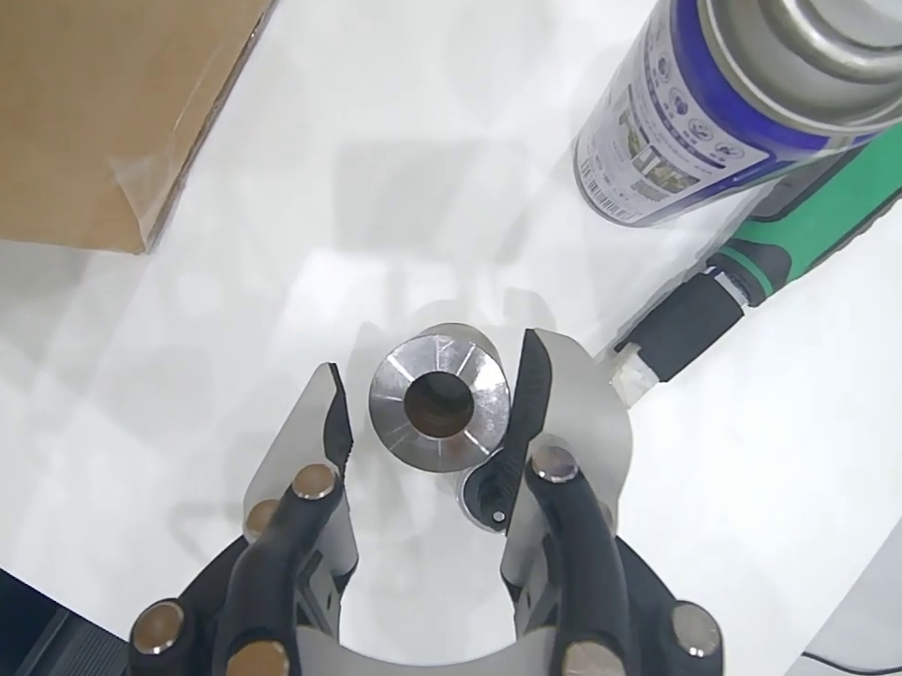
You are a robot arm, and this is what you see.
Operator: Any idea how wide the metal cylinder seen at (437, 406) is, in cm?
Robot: 3.6 cm
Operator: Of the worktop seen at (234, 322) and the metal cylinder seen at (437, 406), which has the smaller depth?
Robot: The metal cylinder
